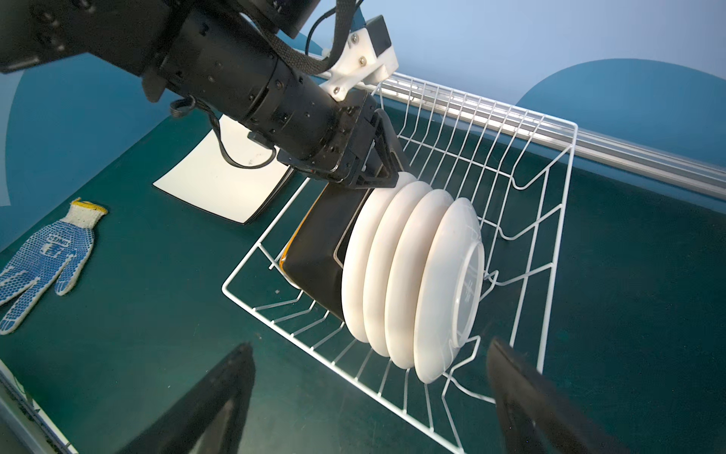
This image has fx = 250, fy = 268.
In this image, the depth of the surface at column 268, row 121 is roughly 17.2 cm.
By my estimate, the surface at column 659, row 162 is 40.0 cm from the camera.
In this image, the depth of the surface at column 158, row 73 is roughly 13.9 cm.
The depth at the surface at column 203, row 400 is 6.8 cm.
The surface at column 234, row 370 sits 8.2 cm from the camera.
